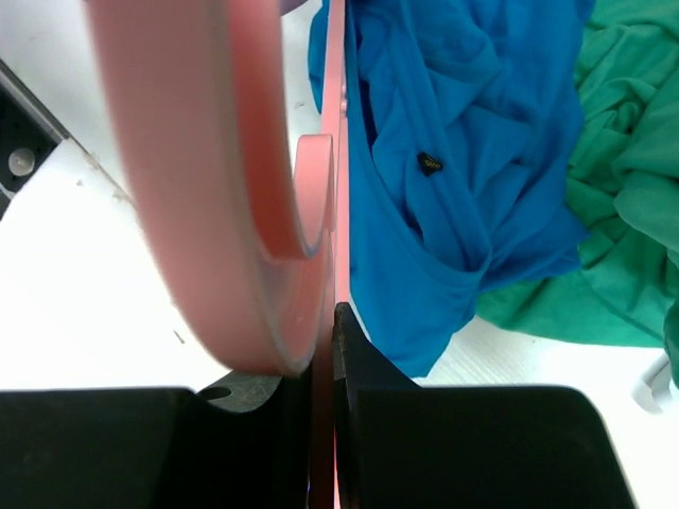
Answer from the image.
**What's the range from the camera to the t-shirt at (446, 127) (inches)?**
Depth: 11.5 inches.

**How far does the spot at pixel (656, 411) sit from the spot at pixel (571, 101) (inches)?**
Just about 10.0 inches.

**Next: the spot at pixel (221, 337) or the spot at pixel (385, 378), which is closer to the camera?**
The spot at pixel (221, 337) sits closer.

